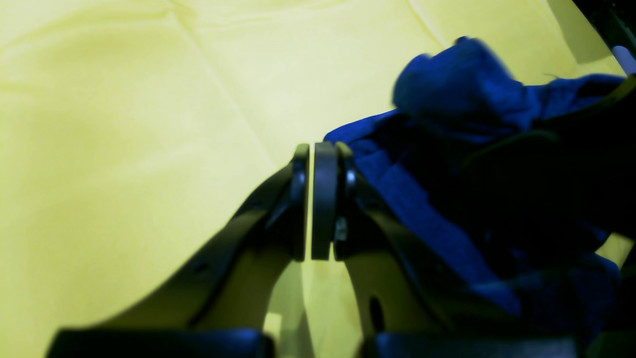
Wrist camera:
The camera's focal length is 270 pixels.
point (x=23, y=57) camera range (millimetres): 171
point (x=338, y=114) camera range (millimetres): 223
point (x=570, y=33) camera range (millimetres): 384
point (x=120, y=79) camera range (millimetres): 184
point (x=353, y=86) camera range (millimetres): 239
